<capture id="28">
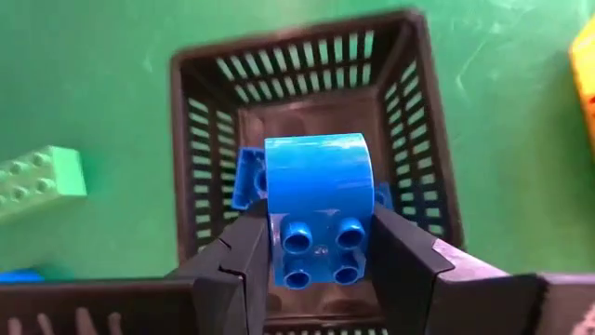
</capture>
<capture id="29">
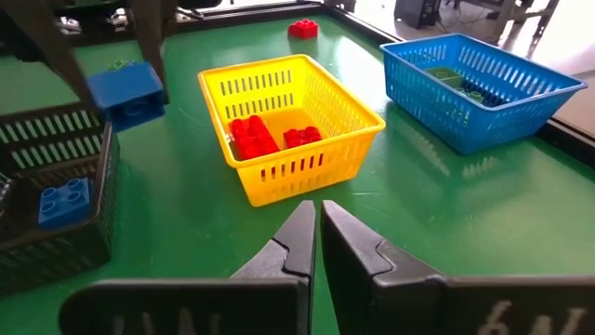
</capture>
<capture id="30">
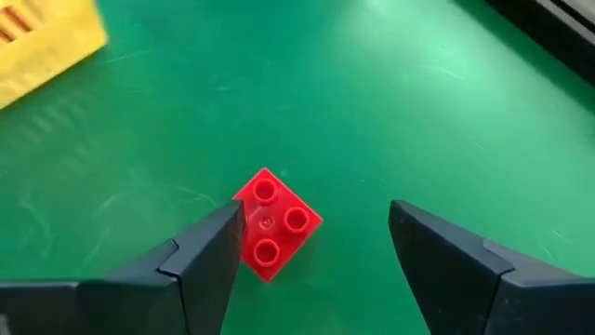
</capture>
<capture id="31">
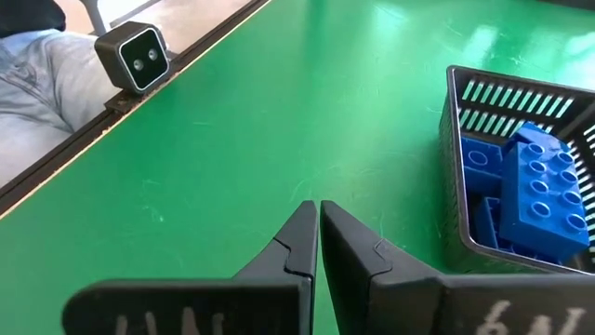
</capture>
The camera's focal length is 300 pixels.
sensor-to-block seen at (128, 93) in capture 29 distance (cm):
15.7
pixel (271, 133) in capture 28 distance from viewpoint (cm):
17.8
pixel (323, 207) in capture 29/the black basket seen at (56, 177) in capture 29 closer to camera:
pixel (323, 207) in capture 29
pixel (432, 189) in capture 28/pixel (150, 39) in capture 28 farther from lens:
pixel (150, 39) in capture 28
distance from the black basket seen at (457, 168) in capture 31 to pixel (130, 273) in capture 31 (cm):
19.5
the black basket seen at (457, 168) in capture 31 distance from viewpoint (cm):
17.0
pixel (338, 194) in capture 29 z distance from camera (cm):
23.9
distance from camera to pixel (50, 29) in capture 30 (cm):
12.5
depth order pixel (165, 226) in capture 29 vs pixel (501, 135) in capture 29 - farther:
pixel (501, 135) in capture 29
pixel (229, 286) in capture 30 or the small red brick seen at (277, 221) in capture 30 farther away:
small red brick seen at (277, 221) in capture 30
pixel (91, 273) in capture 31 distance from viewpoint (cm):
17.4
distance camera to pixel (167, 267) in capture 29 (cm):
19.5
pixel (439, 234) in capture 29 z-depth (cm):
20.9
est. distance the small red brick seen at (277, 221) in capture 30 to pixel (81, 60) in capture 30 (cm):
12.4
